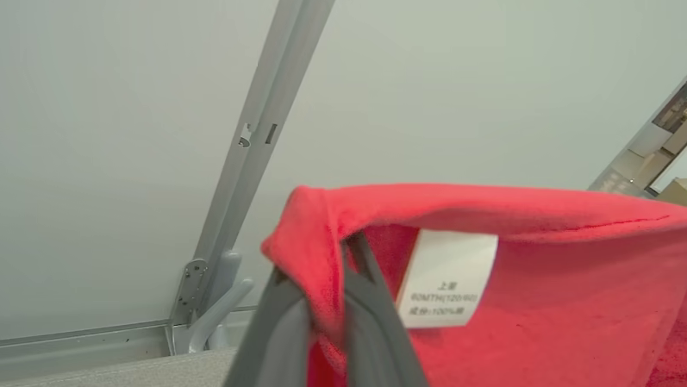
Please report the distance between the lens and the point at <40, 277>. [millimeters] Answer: 547
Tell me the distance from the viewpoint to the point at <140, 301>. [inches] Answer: 26.2
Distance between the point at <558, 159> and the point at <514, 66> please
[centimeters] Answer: 34.8
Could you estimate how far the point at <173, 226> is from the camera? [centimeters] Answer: 60.0
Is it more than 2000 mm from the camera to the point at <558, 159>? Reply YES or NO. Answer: NO
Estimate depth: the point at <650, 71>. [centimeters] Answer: 92.3
